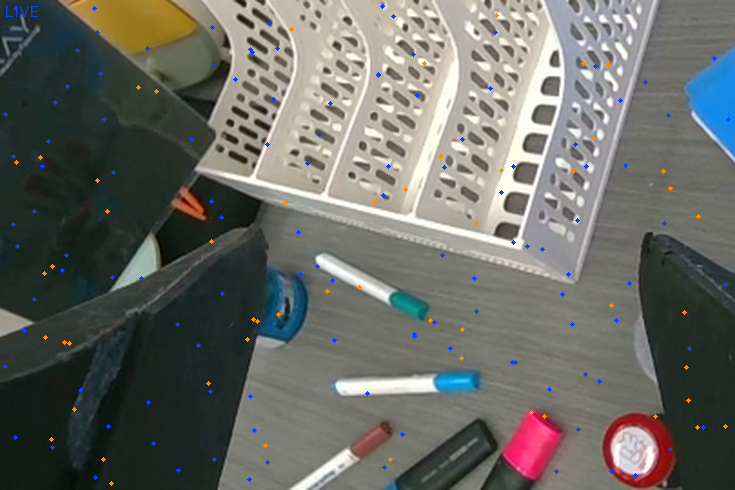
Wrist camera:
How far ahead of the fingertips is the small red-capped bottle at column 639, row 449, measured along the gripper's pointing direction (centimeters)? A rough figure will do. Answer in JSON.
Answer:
{"answer_cm": 3}
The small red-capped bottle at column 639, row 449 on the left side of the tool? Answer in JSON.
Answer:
{"answer": false}
